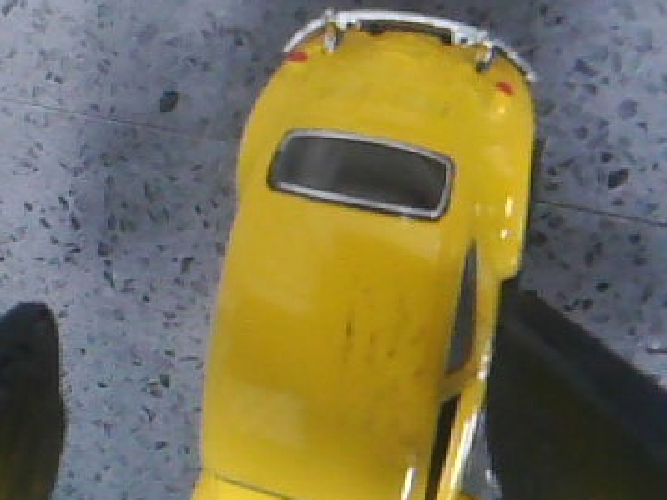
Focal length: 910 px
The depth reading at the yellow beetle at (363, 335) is 0.124 m.
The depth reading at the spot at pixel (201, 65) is 0.163 m.
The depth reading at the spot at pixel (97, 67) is 0.169 m.
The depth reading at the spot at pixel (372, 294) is 0.123 m.
